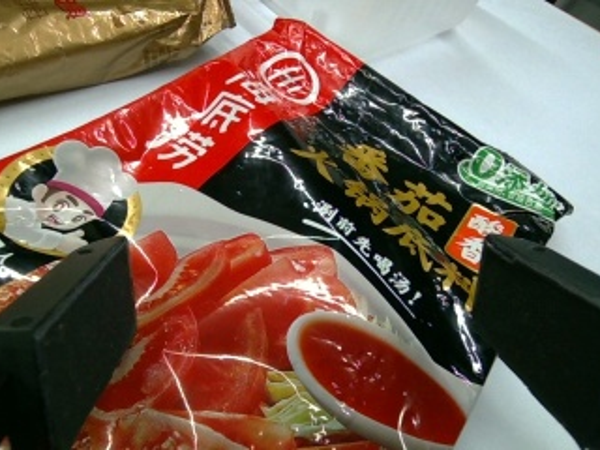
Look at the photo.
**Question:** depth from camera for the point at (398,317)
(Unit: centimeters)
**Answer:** I'd estimate 11.1 centimeters.

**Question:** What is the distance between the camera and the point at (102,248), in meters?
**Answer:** I'd say 0.078 meters.

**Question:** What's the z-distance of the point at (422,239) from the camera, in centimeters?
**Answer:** Roughly 13.7 centimeters.

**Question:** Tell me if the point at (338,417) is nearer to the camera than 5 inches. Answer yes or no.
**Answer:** yes

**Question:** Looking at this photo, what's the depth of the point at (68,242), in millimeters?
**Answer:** Somewhere near 101 millimeters.

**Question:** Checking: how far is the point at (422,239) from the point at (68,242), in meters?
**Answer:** 0.107 meters

